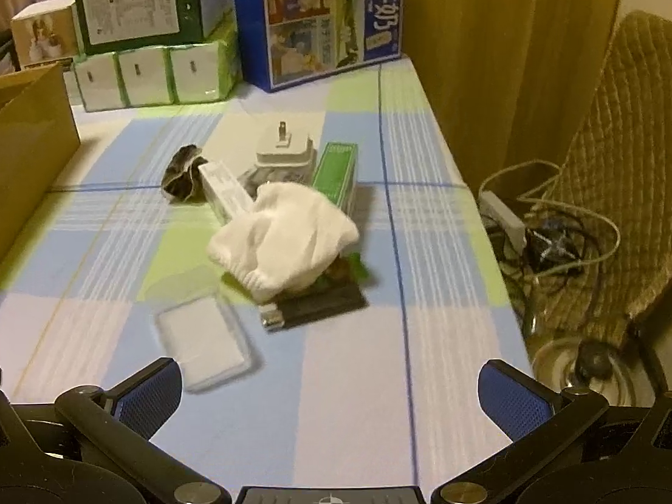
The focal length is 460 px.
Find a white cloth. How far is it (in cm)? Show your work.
Position in the image: (275, 248)
Opposite edges: (241, 283), (324, 197)
Size in the image = √((324 - 241)² + (283 - 197)²) = 120 px
Physical size ≈ 9.2 cm
Depth = focal length × physical size / size in the image = 460 × 9.2 / 120 = 35.3 cm
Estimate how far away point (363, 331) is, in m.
0.34
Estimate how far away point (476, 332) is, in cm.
34.1
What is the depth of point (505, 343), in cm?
33.1
